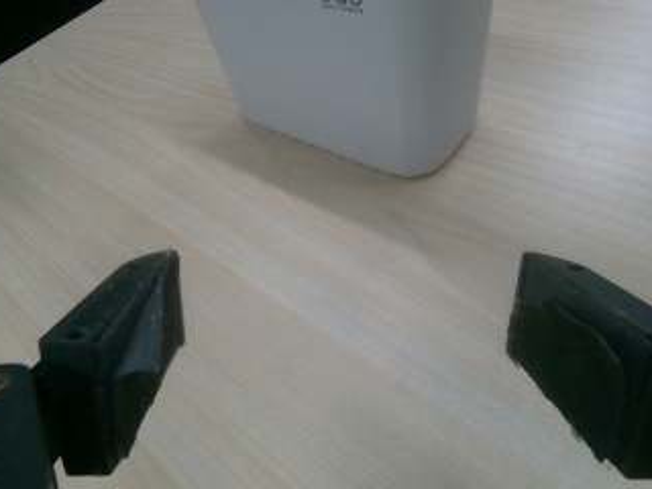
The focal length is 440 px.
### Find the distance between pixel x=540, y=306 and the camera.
3.6 in

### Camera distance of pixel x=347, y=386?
7.0 in

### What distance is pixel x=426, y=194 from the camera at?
9.0 in

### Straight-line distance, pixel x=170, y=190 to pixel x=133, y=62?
7.0 in

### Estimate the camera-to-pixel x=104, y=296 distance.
3.0 in

